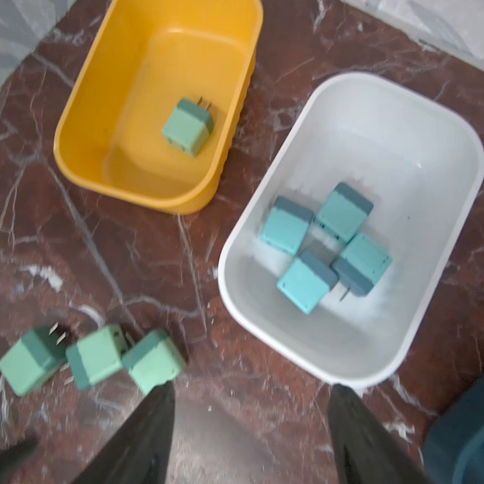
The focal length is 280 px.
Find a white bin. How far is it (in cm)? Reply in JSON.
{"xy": [373, 137], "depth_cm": 31.1}
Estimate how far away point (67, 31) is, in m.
0.375
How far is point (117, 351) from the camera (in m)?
0.264
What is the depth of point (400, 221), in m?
0.296
